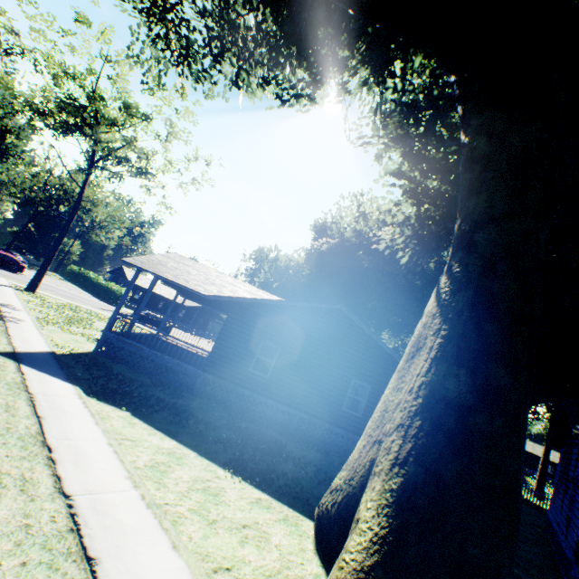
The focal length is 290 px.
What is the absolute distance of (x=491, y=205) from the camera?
255 inches

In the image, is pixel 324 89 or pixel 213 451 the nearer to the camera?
pixel 213 451

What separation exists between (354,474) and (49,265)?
2819 cm

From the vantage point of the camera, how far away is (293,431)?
1473cm

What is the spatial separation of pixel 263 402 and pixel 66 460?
9560mm

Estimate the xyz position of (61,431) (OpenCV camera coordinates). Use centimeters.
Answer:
(-479, 300, 609)

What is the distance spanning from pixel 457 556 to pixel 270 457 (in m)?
6.45

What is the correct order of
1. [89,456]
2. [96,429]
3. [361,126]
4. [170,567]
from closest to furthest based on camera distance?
1. [170,567]
2. [89,456]
3. [96,429]
4. [361,126]

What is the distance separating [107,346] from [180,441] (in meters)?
8.91

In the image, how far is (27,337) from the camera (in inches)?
444

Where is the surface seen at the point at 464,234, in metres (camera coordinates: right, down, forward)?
(4.04, -1.26, 6.68)

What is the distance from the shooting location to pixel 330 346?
586 inches

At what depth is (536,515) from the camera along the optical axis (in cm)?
1969

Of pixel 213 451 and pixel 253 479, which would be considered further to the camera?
pixel 213 451

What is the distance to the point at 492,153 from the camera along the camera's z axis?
687 centimetres

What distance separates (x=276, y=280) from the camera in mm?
31047

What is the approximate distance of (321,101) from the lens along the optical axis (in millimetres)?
19281

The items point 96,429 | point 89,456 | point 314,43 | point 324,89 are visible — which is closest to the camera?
point 89,456

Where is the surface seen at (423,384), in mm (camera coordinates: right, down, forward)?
(2563, 1821, 5523)

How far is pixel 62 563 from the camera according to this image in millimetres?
3465

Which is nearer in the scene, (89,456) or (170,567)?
(170,567)

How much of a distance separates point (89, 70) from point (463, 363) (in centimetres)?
2657

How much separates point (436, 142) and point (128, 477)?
17.7 metres
